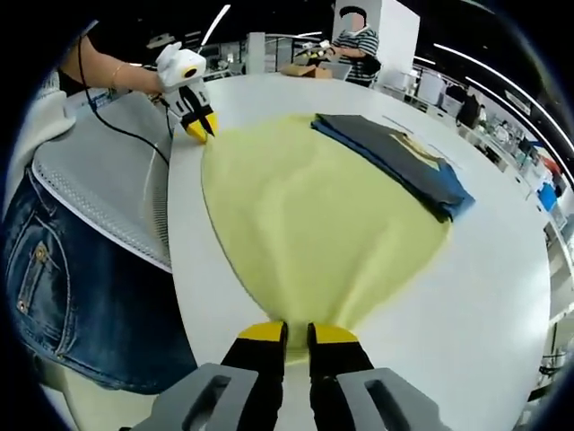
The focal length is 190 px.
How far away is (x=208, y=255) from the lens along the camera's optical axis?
0.151 meters

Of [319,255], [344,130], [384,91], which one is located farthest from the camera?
[384,91]

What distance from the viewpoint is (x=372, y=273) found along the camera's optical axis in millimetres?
140

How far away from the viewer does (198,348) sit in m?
0.104

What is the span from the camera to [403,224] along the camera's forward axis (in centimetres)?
17.2

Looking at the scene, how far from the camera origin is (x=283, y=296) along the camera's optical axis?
5.11 inches

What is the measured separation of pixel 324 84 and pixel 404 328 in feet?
3.518

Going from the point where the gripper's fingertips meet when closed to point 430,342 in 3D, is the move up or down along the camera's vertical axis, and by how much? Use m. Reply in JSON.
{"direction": "down", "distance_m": 0.029}

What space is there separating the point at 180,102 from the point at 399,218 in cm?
36.8

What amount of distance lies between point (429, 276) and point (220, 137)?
35.5 cm

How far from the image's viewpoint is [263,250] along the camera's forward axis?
5.99 inches

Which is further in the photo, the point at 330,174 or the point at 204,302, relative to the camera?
the point at 330,174

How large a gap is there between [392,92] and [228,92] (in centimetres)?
267.4

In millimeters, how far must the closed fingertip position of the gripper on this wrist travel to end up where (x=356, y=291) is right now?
37

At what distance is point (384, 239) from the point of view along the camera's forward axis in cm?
15.9

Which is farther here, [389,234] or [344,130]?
[344,130]

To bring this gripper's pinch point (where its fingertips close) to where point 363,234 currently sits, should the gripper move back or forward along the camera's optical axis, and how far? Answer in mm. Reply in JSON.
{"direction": "forward", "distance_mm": 34}

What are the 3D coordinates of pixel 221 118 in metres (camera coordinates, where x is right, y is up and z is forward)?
(-0.166, 0.262, 0.354)

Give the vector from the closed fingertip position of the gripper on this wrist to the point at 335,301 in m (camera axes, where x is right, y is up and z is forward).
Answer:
(0.018, 0.007, 0.000)

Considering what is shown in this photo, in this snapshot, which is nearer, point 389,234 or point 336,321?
point 336,321

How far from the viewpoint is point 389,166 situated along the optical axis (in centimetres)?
23.5

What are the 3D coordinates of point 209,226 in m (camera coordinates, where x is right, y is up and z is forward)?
(-0.081, 0.007, 0.169)

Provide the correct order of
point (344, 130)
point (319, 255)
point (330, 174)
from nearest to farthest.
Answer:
point (319, 255)
point (330, 174)
point (344, 130)

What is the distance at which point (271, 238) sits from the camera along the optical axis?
0.159 m

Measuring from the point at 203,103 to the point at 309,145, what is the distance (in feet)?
0.677

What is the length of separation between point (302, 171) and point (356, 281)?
13.9 centimetres

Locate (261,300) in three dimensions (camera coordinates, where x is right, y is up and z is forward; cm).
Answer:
(-2.4, -4.8, 12.9)
